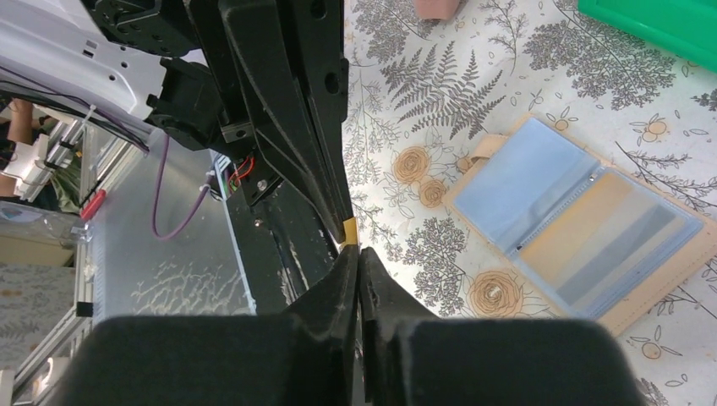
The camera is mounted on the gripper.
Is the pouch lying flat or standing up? Lying flat
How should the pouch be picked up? Gently, by its edge
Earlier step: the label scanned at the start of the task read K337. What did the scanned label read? The scanned label read K337.
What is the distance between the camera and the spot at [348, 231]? 19.3cm.
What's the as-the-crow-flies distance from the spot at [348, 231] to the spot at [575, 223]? 17.1cm.
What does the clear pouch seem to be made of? Transparent plastic
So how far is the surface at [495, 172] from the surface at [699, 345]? 16.4cm.
